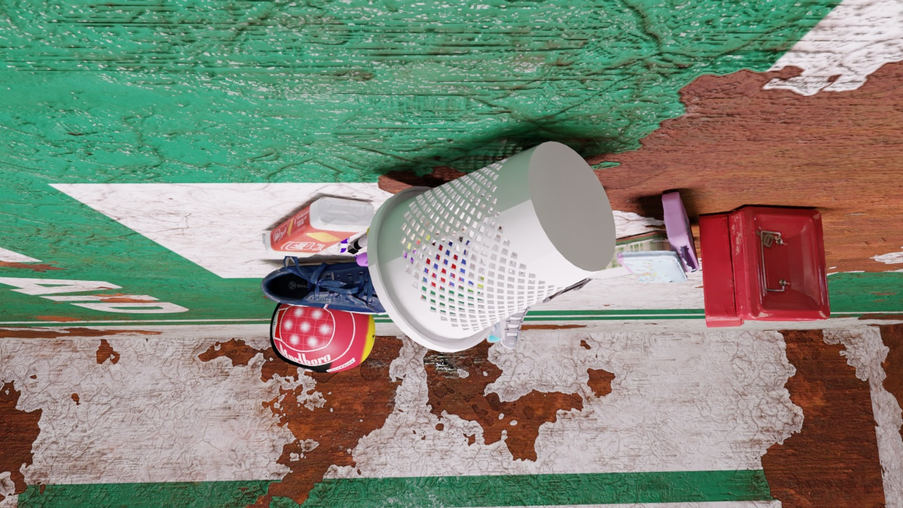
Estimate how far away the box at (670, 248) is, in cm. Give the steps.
Endpoints: (667, 192), (667, 282)
Physical size ≈ 12.4 cm
Apparent size = 282 - 192 = 90 px
Focal length ≈ 650 px
Distance = focal length · physical size / apparent size = 650 · 12.4 / 90 = 89.6 cm
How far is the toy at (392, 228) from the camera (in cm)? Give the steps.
Endpoints: (400, 210), (400, 251)
Physical size ≈ 5.6 cm
Apparent size = 251 - 210 = 41 px
Distance = focal length · physical size / apparent size = 650 · 5.6 / 41 = 88.8 cm
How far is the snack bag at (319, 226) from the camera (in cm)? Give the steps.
Endpoints: (265, 250), (372, 203)
Physical size ≈ 15.9 cm
Apparent size = √((372 - 265)² + (250 - 203)²) = 117 px
Distance = focal length · physical size / apparent size = 650 · 15.9 / 117 = 88.3 cm
